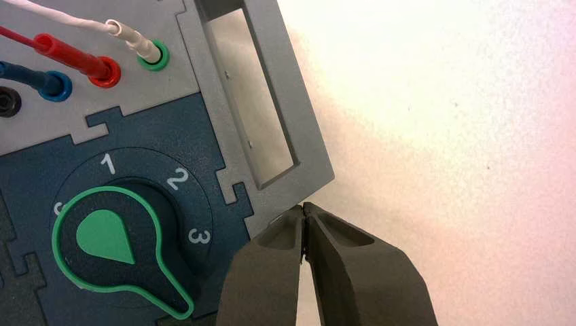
- From the camera, how far is pixel (132, 211)? A rough figure will do. Don't use digits.
- one hundred twenty-six millimetres
- How far does pixel (191, 200) lie from the point of view of this shot? A rough figure will do. Don't use digits.
- one hundred forty-one millimetres
- Distance from pixel (191, 200) to pixel (495, 34)? A rough figure will do. Don't use digits.
- two hundred sixty-eight millimetres
- What is the distance between the camera and pixel (551, 28)? A rough figure will do. Don't use digits.
- two hundred thirty-eight millimetres
- Guess how far pixel (569, 183) is from the lens. A rough figure will do. Don't use digits.
- two hundred thirty-nine millimetres
- How far does pixel (495, 34) lie from the point of view of this shot? A rough figure will do. Don't use digits.
- two hundred thirty-five millimetres
- What distance separates pixel (334, 95) from the camera? A rough figure will do. Don't use digits.
- two hundred twenty-nine millimetres
- From the viewpoint of this shot, is pixel (421, 244) under 95 millimetres away? Answer yes or no.
- no
